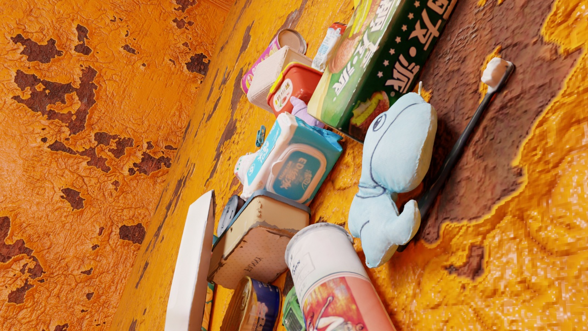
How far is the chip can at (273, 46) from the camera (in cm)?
95.8
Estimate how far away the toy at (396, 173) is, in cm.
38.6
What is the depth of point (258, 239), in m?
0.54
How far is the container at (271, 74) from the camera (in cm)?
77.6
